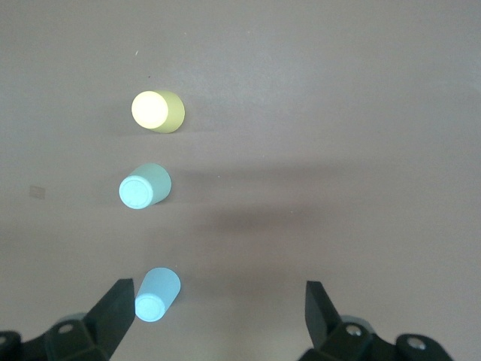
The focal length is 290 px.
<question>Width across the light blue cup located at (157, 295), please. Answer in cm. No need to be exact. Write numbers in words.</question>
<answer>Seven centimetres.</answer>
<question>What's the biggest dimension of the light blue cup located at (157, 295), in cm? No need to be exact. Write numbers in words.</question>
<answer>Ten centimetres.</answer>
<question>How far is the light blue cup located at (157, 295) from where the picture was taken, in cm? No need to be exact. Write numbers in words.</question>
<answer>Fifty-one centimetres.</answer>
